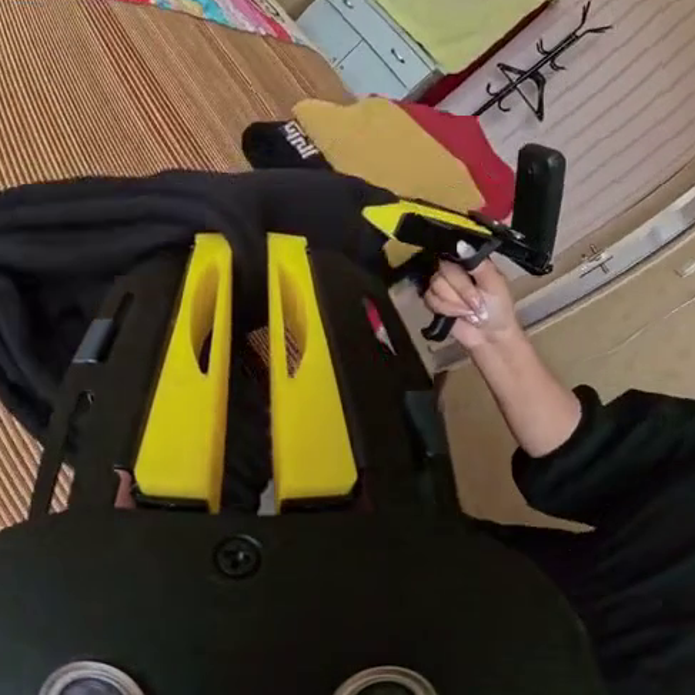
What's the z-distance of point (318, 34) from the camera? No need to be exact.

1852mm

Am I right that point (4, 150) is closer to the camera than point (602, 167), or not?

yes

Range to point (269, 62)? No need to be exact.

895mm

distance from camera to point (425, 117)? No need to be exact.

729mm

